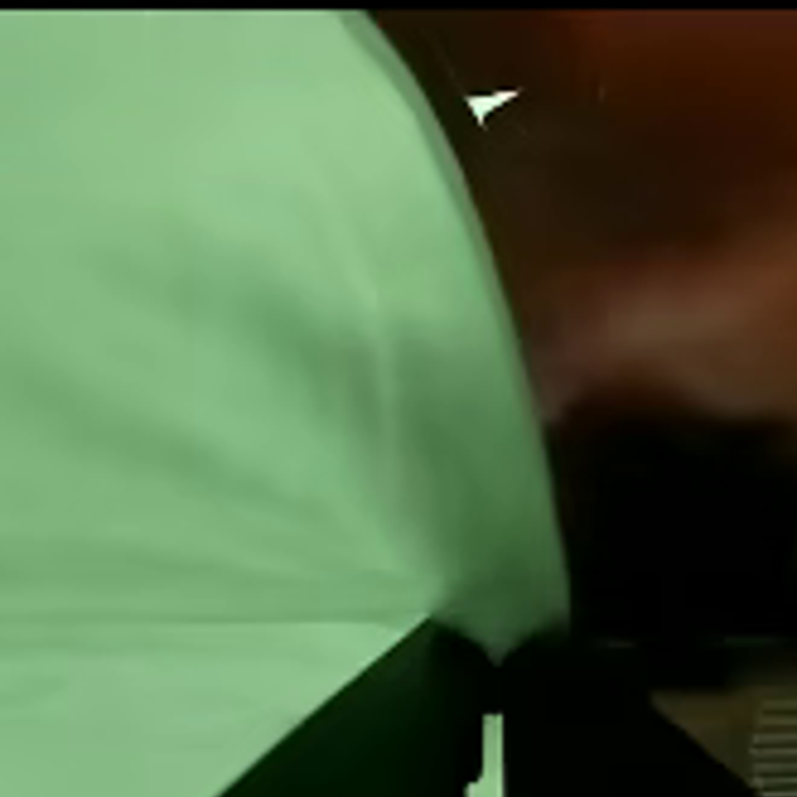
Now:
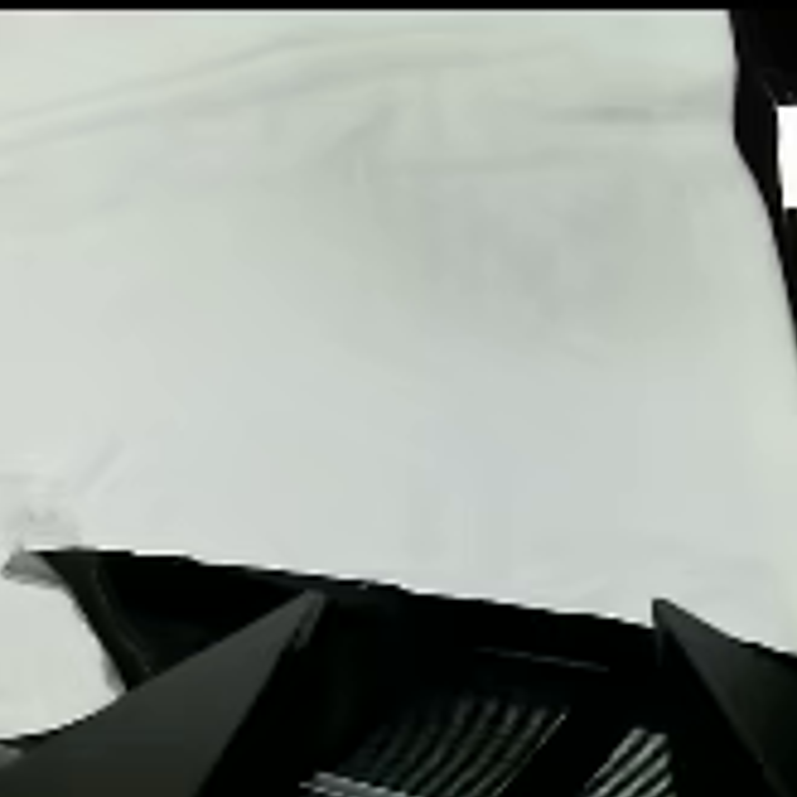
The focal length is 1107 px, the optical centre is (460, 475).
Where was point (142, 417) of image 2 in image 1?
out of view
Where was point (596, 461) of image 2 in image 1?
out of view
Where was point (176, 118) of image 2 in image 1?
out of view
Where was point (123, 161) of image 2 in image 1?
out of view
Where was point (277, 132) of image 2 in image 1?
out of view
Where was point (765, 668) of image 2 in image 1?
on the gripper
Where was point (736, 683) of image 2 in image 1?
on the gripper
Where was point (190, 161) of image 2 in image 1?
out of view
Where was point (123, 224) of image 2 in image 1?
out of view
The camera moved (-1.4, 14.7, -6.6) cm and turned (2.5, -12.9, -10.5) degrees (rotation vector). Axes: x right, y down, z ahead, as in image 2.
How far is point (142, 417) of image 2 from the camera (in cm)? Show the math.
In image 1: out of view, so can't triangulate
Estimated depth ≈ 45.7 cm
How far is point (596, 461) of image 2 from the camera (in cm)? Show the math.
In image 1: out of view, so can't triangulate
Estimated depth ≈ 34.5 cm
